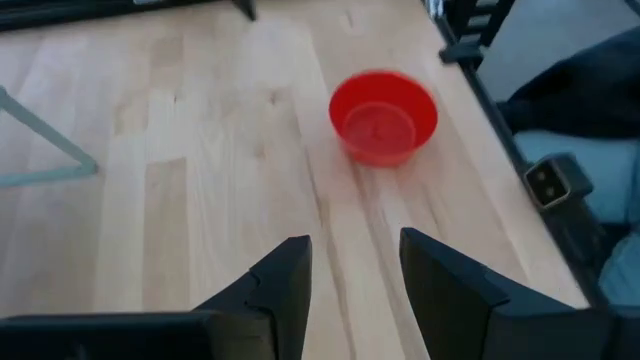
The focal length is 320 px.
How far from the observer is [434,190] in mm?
358

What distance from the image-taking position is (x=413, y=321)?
0.298 metres

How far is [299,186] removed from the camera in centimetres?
36.2

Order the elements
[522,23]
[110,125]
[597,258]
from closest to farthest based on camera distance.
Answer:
[597,258]
[110,125]
[522,23]

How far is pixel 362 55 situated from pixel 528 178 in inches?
10.39

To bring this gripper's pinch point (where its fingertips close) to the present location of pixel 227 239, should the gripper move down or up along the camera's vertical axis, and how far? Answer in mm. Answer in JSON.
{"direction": "down", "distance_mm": 39}

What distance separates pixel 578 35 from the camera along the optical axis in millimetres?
1572

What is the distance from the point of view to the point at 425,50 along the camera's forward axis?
0.459 metres

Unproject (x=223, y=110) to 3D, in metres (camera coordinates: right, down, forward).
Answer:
(-0.126, -0.094, 0.413)

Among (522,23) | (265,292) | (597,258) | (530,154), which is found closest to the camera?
(265,292)

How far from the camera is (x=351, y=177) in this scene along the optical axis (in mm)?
366

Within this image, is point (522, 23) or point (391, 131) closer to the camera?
point (391, 131)

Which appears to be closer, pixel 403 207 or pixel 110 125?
pixel 403 207

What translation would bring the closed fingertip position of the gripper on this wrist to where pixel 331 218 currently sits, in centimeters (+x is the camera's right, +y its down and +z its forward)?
(-0.1, 1.8, 23.5)

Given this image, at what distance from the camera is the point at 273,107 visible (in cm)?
41.3

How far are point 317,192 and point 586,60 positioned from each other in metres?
0.740

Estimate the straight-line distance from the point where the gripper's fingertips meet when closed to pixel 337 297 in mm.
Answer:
218

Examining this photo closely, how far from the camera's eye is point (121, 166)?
0.377m

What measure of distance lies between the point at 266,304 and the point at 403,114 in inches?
14.73

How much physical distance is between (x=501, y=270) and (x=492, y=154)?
13.6 centimetres

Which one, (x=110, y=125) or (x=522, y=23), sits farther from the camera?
(x=522, y=23)

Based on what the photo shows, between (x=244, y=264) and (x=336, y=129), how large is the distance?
169 mm

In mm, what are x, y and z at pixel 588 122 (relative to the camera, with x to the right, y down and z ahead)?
(573, -133, 691)

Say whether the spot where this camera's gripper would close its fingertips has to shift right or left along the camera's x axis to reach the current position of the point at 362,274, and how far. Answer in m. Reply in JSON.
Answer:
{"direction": "right", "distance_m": 0.029}

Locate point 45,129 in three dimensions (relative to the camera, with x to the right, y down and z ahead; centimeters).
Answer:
(-26.3, -5.2, 30.4)

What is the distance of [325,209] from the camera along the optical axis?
35.0cm
